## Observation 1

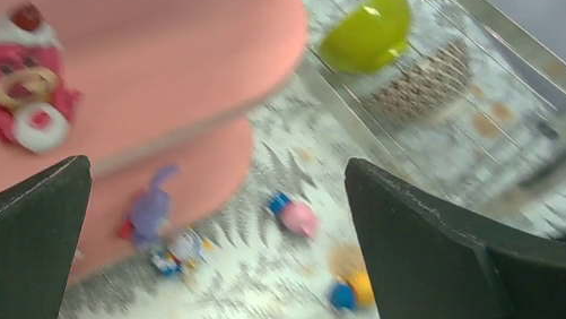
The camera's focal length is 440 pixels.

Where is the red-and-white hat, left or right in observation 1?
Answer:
Left.
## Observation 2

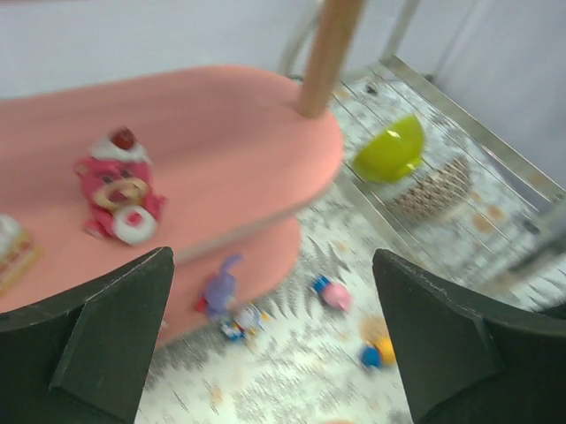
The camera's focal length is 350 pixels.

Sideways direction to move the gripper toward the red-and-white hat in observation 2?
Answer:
Left.
